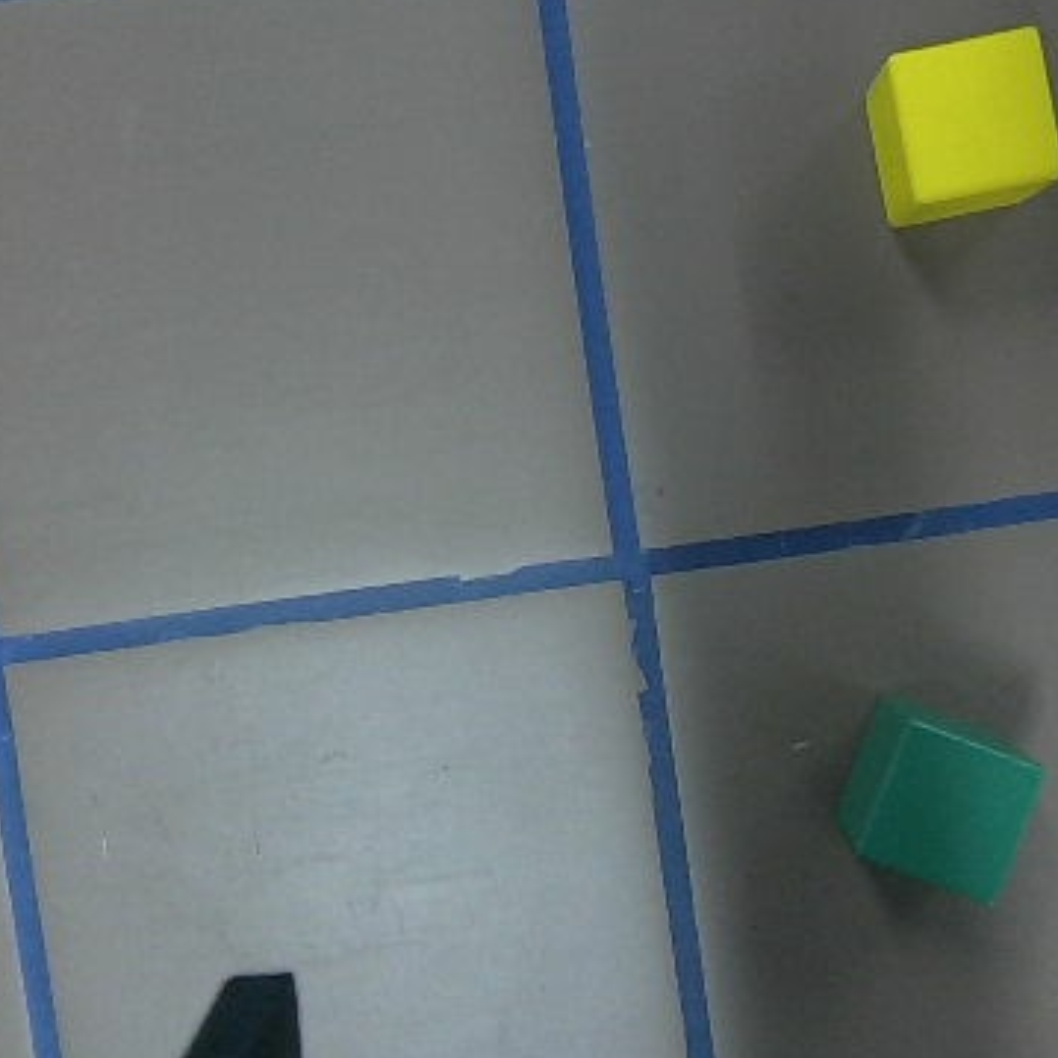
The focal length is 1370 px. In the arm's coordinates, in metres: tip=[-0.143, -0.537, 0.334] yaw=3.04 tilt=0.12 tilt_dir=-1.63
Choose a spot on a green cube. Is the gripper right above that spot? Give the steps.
Green cube: at (935, 803)
Spot straight below the gripper: (649, 672)
Offset right in the picture ≈ 0.091 m
Offset up in the picture ≈ -0.038 m
Picture right, in the arm's axes = (cos(yaw), sin(yaw)) = (cos(3.04), sin(3.04)) = (-0.995, 0.101)
Picture up, in the arm's axes = (-sin(yaw), cos(yaw)) = (-0.101, -0.995)
Move = offset right * picture right + offset up * picture up = 0.091 * (-0.995, 0.101) + (-0.038) * (-0.101, -0.995) = (-0.087, 0.047) m
New position = tip + move = (-0.143, -0.537) + (-0.087, 0.047) = (-0.230, -0.490) m
Length of the move = sqrt((-0.087)^2 + 0.047^2) = 0.099 m
Lined up (within 0.02 m)? 0.099 >= 0.02, so no
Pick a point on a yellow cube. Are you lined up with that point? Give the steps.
Yellow cube: at (962, 116)
Spot straight below the gripper: (649, 672)
Offset right in the picture ≈ 0.103 m
Offset up in the picture ≈ 0.183 m
Picture right, in the arm's axes = (cos(yaw), sin(yaw)) = (cos(3.04), sin(3.04)) = (-0.995, 0.101)
Picture up, in the arm's axes = (-sin(yaw), cos(yaw)) = (-0.101, -0.995)
Move = offset right * picture right + offset up * picture up = 0.103 * (-0.995, 0.101) + 0.183 * (-0.101, -0.995) = (-0.121, -0.172) m
New position = tip + move = (-0.143, -0.537) + (-0.121, -0.172) = (-0.264, -0.709) m
Length of the move = sqrt((-0.121)^2 + (-0.172)^2) = 0.210 m
Lined up (within 0.02 m)? 0.210 >= 0.02, so no
